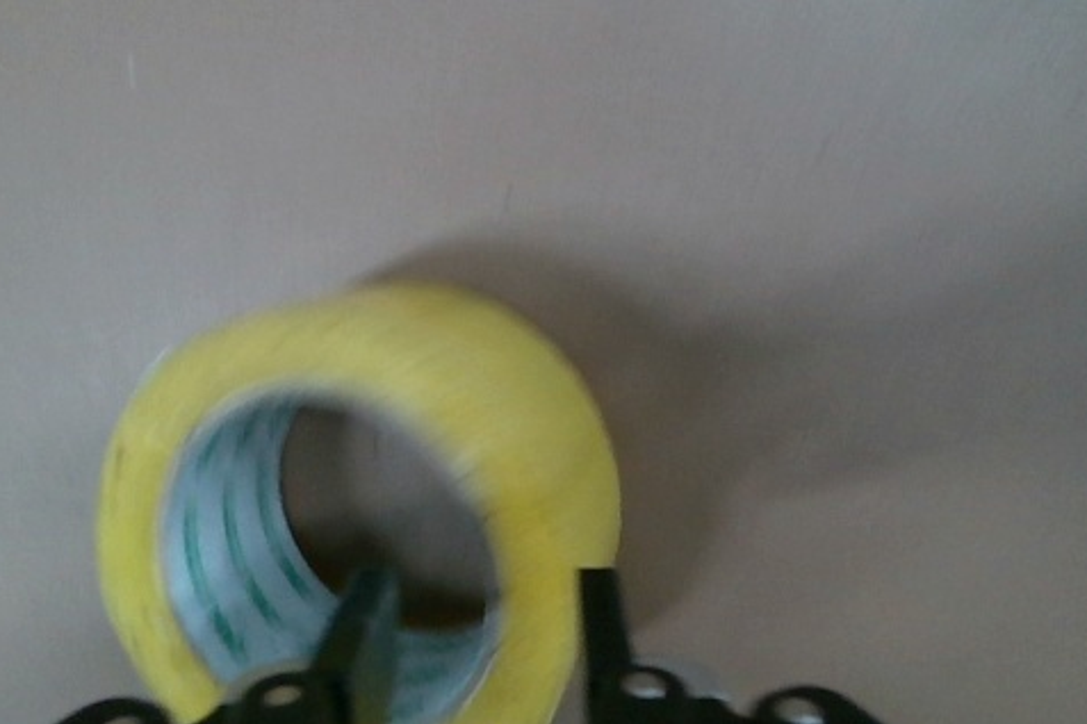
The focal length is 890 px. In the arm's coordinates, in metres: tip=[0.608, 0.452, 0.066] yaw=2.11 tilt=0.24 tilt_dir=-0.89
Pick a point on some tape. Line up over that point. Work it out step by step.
Tape: at (210, 590)
Where the gripper would land: (487, 608)
Gap right in the picture ≈ -0.068 m
Gap up in the picture ≈ -0.010 m (measured in the arm's xy plane; from this camera angle, the point appears above the landing spot)
Picture right, in the arm's axes = (cos(yaw), sin(yaw)) = (cos(2.11), sin(2.11)) = (-0.513, 0.858)
Picture up, in the arm's axes = (-sin(yaw), cos(yaw)) = (-0.858, -0.513)
Move = gap right × picture right + gap up × picture up = -0.068 × (-0.513, 0.858) + (-0.010) × (-0.858, -0.513) = (0.043, -0.053) m
New position = tip + move = (0.608, 0.452) + (0.043, -0.053) = (0.651, 0.399) m
Distance to move = √(0.043² + (-0.053)²) = 0.068 m
Already lined up (within 0.02 m)? 0.068 ≥ 0.02, so no
